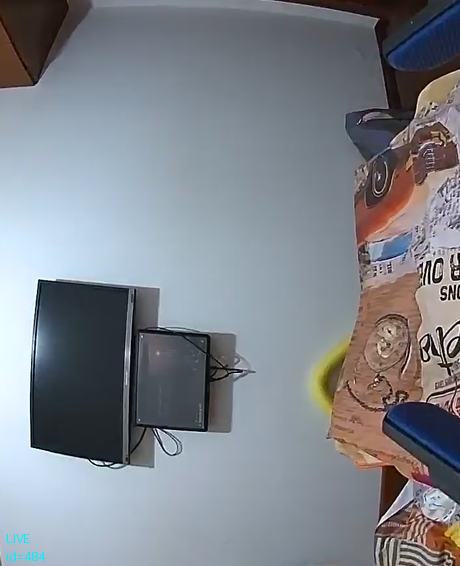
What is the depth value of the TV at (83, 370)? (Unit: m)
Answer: 1.52 m.
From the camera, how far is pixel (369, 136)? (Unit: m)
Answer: 1.58 m.
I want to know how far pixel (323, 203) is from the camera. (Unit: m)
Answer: 1.76 m.
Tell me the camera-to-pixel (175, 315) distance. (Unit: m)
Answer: 1.64 m.
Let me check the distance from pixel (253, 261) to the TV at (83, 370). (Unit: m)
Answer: 0.85 m.
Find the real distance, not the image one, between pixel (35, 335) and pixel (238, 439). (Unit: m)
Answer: 0.94 m.
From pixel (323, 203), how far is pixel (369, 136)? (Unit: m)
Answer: 0.37 m.
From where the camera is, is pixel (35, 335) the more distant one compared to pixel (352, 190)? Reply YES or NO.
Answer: NO.
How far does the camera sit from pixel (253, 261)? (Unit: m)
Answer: 1.69 m.
